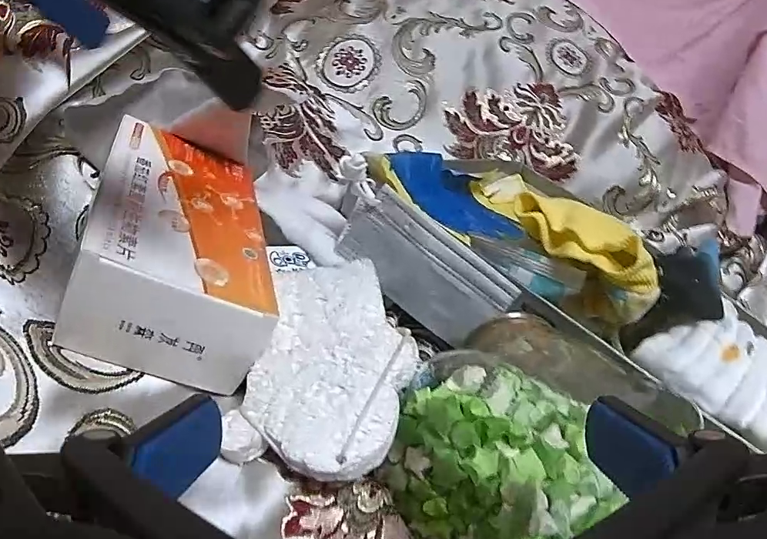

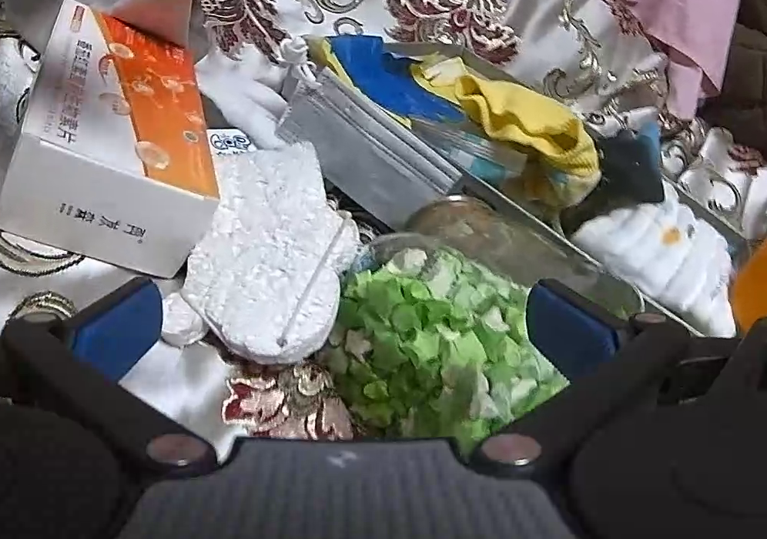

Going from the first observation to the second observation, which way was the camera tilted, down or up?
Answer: down
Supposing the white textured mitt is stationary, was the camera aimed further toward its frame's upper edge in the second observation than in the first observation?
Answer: no
